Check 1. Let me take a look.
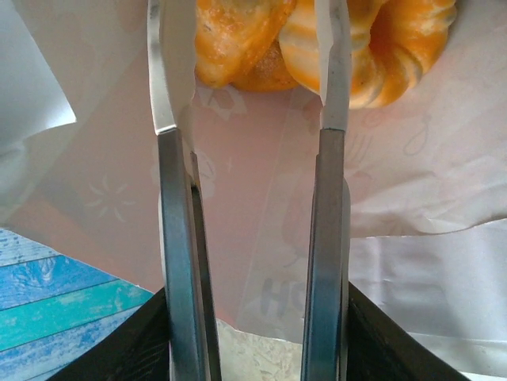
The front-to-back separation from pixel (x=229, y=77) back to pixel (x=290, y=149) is three centimetres.
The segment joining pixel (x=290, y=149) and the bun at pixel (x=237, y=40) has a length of eight centimetres.
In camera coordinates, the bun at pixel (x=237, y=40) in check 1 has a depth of sixteen centimetres.
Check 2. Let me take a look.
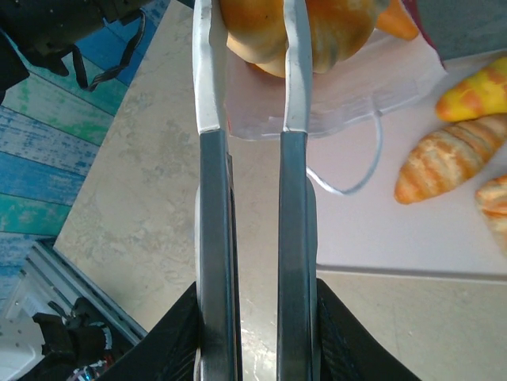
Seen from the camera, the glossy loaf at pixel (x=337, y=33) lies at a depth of thirteen centimetres.
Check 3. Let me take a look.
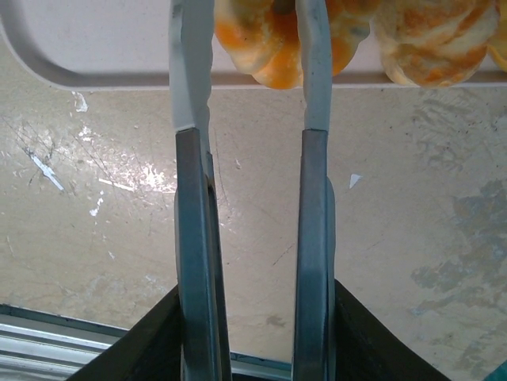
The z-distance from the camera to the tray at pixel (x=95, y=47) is twenty centimetres.
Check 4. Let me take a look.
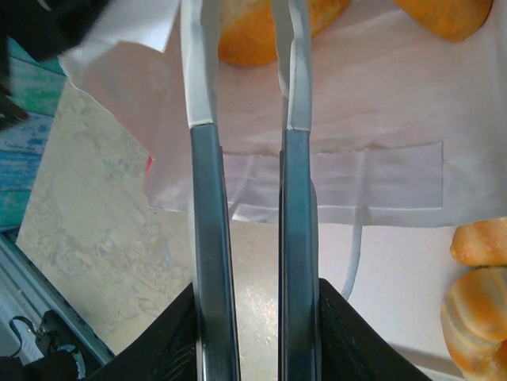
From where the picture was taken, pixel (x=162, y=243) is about forty-one centimetres away.
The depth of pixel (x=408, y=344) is twenty-seven centimetres.
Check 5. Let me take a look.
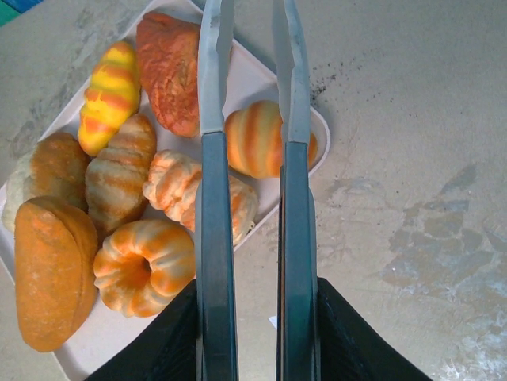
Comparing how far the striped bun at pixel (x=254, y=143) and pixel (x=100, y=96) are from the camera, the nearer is the striped bun at pixel (x=254, y=143).
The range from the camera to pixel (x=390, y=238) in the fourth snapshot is twenty-eight centimetres.
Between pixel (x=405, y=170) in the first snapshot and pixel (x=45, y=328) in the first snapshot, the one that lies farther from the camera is pixel (x=45, y=328) in the first snapshot.
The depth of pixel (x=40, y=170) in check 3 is twenty-three centimetres.
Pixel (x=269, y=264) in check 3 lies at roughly twenty-nine centimetres from the camera.
